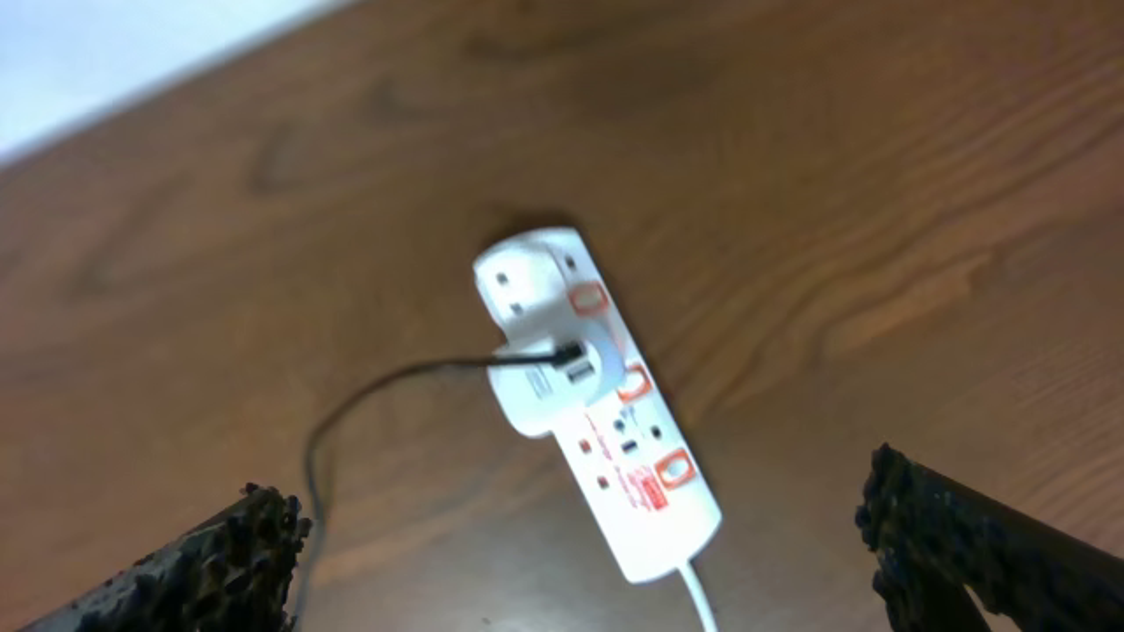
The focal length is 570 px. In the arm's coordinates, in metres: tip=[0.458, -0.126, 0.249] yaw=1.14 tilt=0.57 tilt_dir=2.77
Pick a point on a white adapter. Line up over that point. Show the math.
White adapter: at (590, 402)
Going straight down, the gripper lands at: (574, 431)
Error right in the image ~ 0.010 m
Error up in the image ~ 0.018 m
Image right, in the arm's axes = (cos(yaw), sin(yaw)) = (cos(1.14), sin(1.14)) = (0.418, 0.909)
Image up, in the arm's axes = (-sin(yaw), cos(yaw)) = (-0.909, 0.418)
Move = error right * image right + error up * image up = 0.010 * (0.418, 0.909) + 0.018 * (-0.909, 0.418) = (-0.012, 0.017) m
New position = tip + move = (0.458, -0.126) + (-0.012, 0.017) = (0.446, -0.109) m
Distance to move = sqrt((-0.012)**2 + 0.017**2) = 0.021 m
Already lined up (within 0.02 m)? 0.021 >= 0.02, so no
